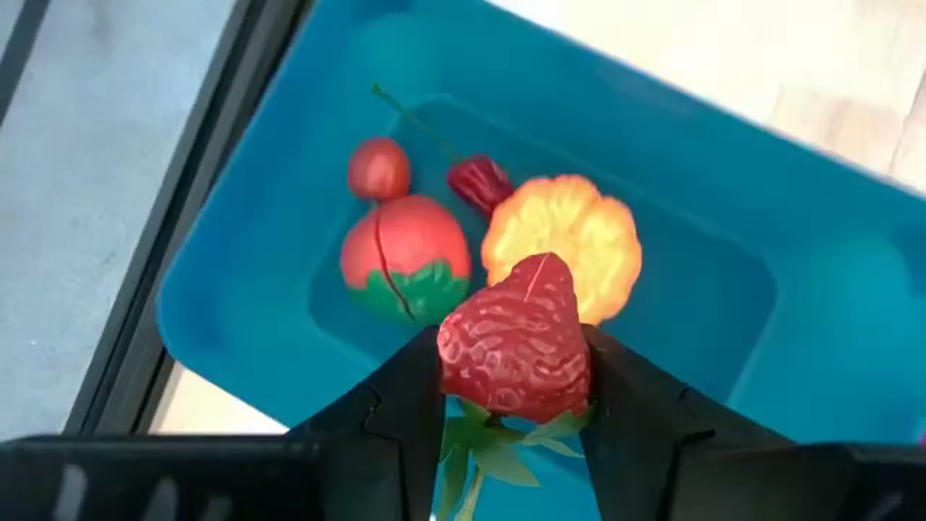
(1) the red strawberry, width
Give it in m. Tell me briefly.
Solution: 0.027 m wide.
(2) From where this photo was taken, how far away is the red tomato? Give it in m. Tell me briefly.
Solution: 0.145 m from the camera.
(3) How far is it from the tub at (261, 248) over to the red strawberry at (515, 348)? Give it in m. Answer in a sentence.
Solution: It's about 0.097 m.
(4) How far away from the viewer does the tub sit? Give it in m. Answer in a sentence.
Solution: I'd say 0.145 m.
